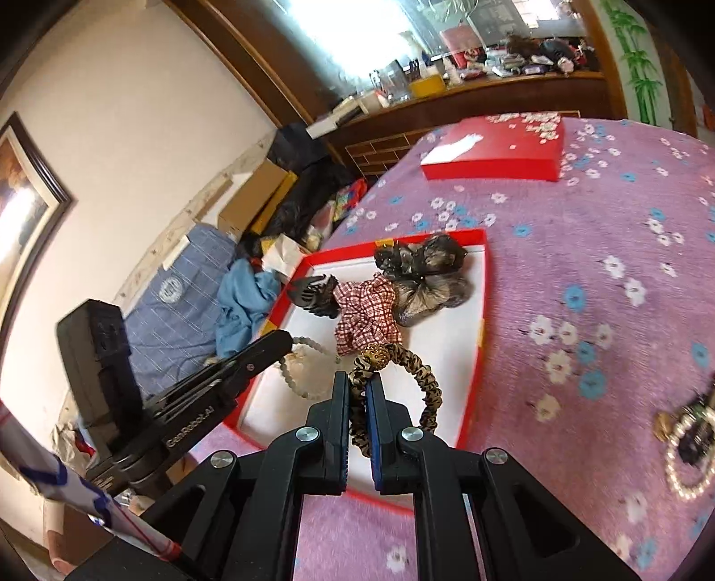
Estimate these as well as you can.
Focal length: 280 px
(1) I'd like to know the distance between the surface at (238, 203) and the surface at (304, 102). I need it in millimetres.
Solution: Around 605 millimetres
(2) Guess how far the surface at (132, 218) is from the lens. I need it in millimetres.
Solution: Around 1060 millimetres
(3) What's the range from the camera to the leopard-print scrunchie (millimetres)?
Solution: Around 131 millimetres
